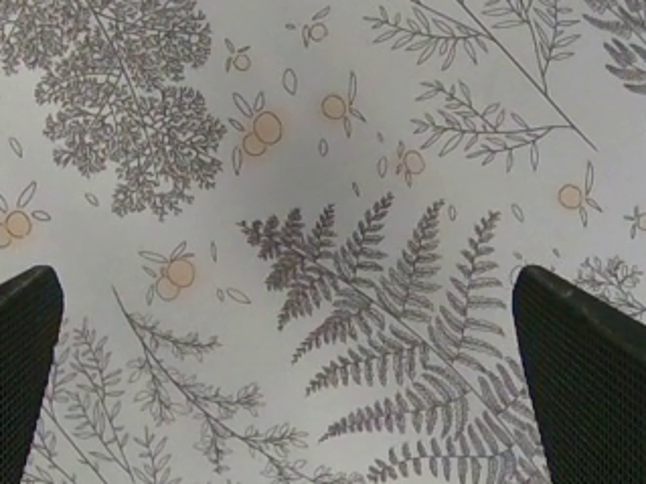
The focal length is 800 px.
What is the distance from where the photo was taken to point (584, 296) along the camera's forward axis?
129mm

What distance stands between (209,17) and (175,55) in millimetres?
18

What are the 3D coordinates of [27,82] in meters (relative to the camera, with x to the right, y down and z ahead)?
(-0.105, -0.057, 0.273)

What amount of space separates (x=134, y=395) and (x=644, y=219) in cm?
19.1

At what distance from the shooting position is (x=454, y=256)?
0.283 m

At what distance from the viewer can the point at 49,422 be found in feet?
0.952

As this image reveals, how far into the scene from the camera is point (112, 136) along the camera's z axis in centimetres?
27.6

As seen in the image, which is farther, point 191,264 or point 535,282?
point 191,264

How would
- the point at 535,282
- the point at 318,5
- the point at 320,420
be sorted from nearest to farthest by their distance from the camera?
the point at 535,282
the point at 318,5
the point at 320,420

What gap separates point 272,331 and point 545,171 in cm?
11.1

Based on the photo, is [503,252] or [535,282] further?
[503,252]

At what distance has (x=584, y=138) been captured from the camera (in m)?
0.277

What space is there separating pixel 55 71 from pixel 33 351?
0.545 ft

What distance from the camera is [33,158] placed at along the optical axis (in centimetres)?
27.7

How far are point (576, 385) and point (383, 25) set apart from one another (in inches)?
7.08

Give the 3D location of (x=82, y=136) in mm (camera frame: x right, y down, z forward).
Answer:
(-85, -37, 276)

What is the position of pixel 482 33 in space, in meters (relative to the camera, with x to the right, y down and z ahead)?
(0.055, -0.072, 0.272)

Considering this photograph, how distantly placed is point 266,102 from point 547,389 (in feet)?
0.553

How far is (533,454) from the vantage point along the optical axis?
293 millimetres

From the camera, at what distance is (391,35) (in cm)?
27.2

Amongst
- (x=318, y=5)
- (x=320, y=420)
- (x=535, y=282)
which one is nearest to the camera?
(x=535, y=282)

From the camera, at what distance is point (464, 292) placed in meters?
0.284

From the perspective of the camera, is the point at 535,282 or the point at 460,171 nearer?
the point at 535,282
